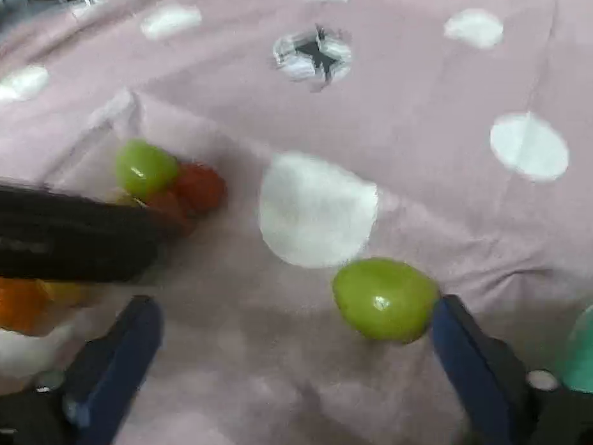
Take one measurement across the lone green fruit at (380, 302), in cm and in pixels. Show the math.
True span ≈ 3.7 cm
Opposite edges: (367, 337), (397, 260)
Span in the image = √((397 − 367)² + (337 − 260)²) = 83 px
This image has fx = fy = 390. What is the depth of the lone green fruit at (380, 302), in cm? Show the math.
Distance from the camera = focal length × true span / span in the image = 390 × 3.7 / 83 = 17.4 cm
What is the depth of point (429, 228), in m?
0.188
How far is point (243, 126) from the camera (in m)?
0.259
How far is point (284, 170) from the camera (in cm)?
21.9
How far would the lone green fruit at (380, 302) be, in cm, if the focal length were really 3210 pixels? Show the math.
Distance from the camera = focal length × true span / span in the image = 3210 × 3.7 / 83 = 143.1 cm
